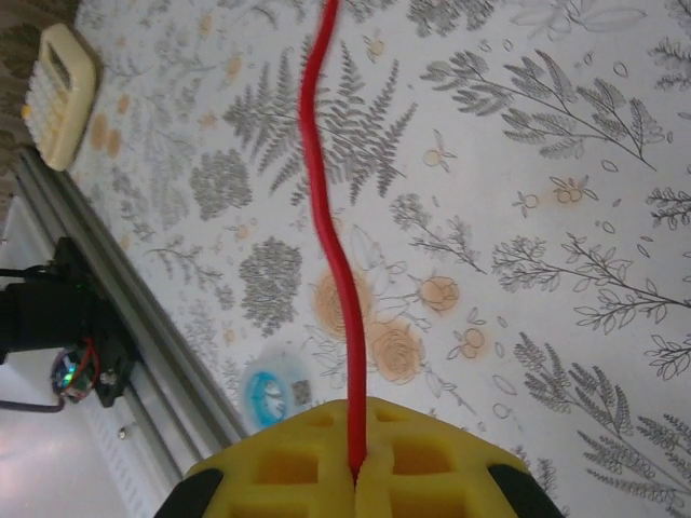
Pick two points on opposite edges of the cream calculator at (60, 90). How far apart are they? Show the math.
Actual span ≈ 13.3 cm
Opposite edges: (43, 157), (75, 37)
Apparent span = √((75 − 43)² + (157 − 37)²) = 124 px
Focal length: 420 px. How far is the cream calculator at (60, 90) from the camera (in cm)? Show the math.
Depth = focal length × actual span ÷ apparent span = 420 × 13.3 ÷ 124 = 45.0 cm
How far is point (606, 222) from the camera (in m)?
0.16
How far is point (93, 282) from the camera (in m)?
0.41
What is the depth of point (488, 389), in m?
0.18
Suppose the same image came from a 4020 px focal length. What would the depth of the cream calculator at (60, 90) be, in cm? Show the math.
Depth = focal length × actual span ÷ apparent span = 4020 × 13.3 ÷ 124 = 431.2 cm
